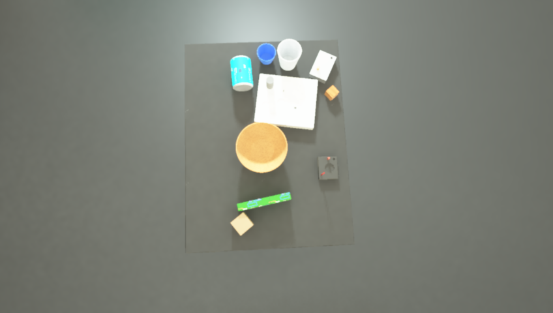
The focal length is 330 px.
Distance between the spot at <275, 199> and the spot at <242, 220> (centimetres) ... 13
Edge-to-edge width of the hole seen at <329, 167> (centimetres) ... 3
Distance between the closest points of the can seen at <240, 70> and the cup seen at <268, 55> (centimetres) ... 3
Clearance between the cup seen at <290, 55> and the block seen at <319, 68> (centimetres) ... 6
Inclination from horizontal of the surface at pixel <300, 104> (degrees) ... 0
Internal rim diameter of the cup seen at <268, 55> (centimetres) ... 7
